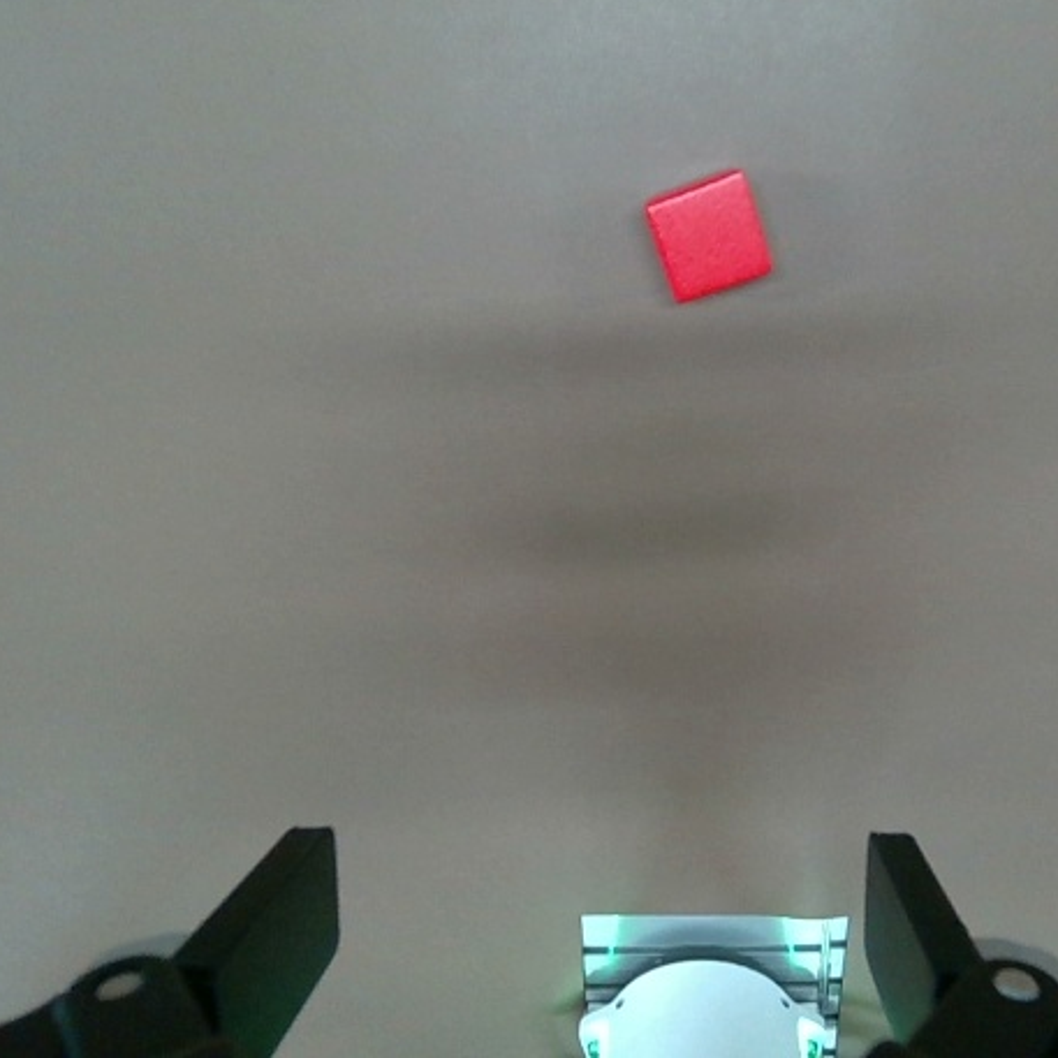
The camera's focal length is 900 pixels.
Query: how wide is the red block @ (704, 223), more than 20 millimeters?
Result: Yes
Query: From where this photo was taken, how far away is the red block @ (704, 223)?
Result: About 424 millimeters
